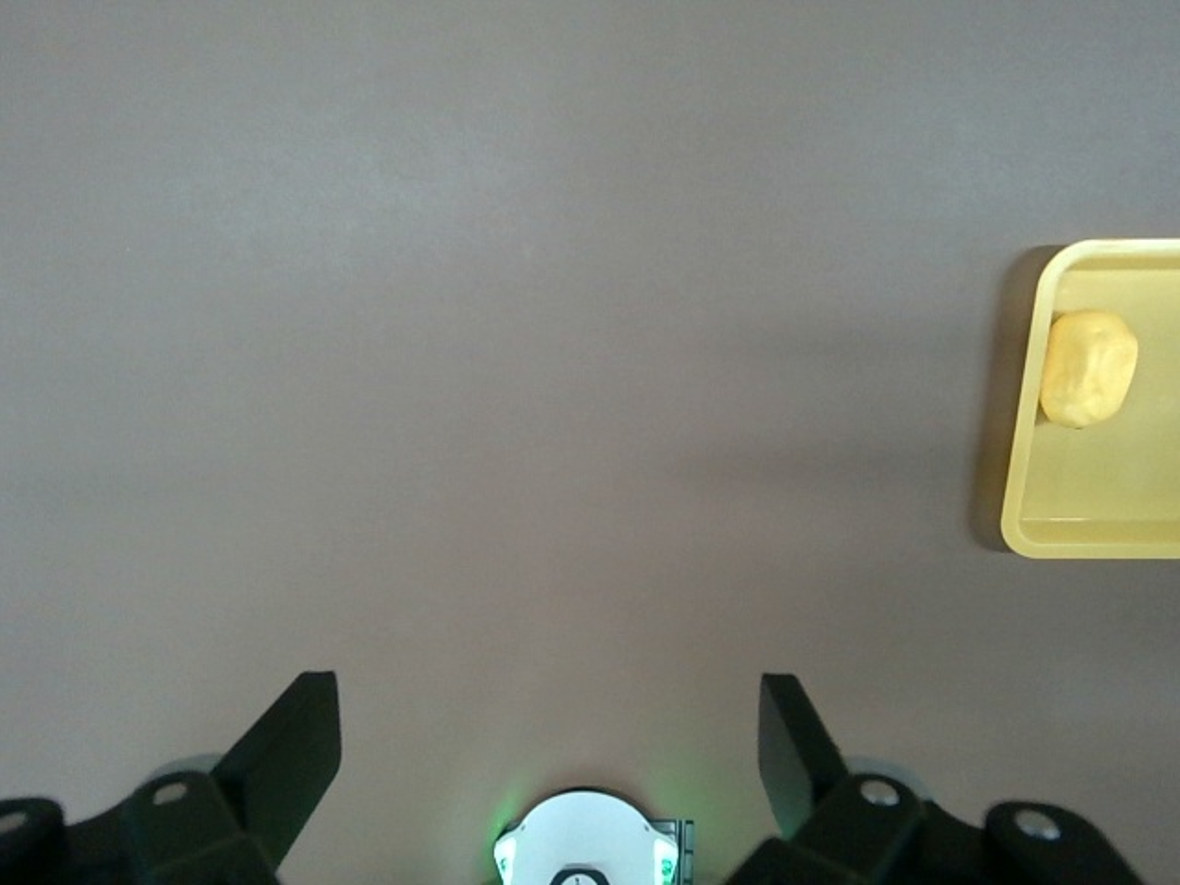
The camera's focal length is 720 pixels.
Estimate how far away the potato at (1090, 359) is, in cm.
54.8
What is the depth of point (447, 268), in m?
0.580
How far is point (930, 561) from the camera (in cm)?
62.6
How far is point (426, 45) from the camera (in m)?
0.537
